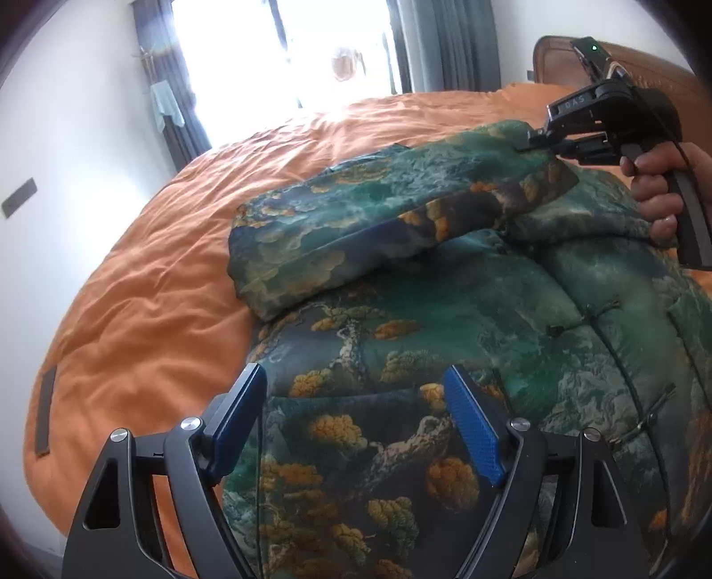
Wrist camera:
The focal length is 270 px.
How much extra distance from the camera does the orange bed at pixel 147,285 have compared with the large padded jacket at pixel 445,321? Reply in plain English. -> 95 millimeters more distance.
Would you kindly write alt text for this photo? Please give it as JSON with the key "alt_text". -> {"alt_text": "A gripper camera's view of a green patterned garment spread on a bed with orange covers, while a hand at the right holds another black gripper device."}
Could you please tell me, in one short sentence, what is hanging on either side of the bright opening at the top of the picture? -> Those are grey-blue curtains.
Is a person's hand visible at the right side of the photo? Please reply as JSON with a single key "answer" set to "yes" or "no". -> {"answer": "yes"}
